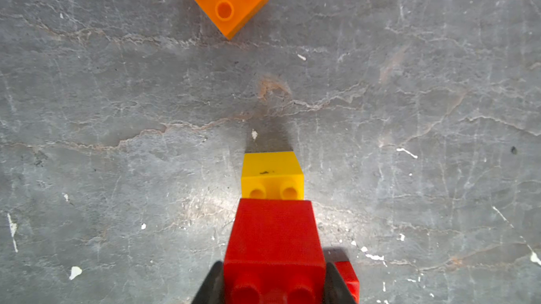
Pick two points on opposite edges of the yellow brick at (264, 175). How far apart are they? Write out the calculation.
True span ≈ 3.0 cm
Edge pixels: (242, 175), (303, 175)
Apparent span = 303 - 242 = 61 px
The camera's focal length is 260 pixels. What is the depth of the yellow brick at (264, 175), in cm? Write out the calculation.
Distance from the camera = focal length × true span / apparent span = 260 × 3.0 / 61 = 12.8 cm
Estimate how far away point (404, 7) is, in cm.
15.4
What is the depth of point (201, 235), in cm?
17.4
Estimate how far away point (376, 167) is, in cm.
17.2
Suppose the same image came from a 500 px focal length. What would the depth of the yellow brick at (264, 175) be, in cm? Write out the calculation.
Distance from the camera = focal length × true span / apparent span = 500 × 3.0 / 61 = 24.6 cm
